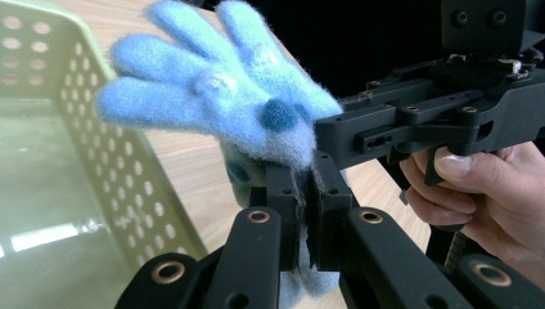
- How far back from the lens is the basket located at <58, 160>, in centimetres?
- 21.5 centimetres or so.
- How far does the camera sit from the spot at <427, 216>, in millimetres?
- About 195 millimetres from the camera.
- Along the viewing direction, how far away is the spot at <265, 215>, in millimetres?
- Its depth is about 66 millimetres.
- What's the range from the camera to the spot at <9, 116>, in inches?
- Looks like 8.3 inches.
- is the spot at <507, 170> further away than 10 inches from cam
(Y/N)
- N
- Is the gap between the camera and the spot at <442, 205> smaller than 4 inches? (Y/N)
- N
